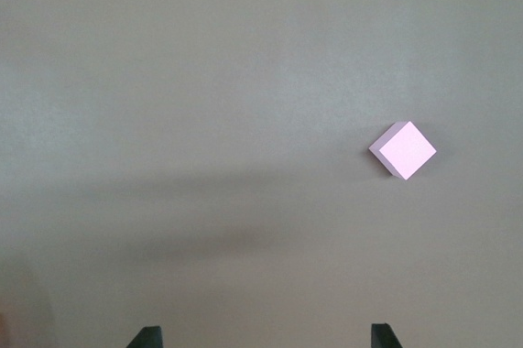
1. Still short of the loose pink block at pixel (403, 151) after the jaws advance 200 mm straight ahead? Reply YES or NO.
YES.
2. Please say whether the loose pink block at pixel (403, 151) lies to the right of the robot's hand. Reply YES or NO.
YES.
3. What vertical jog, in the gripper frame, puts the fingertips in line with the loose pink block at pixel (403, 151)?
Up: 89 mm.
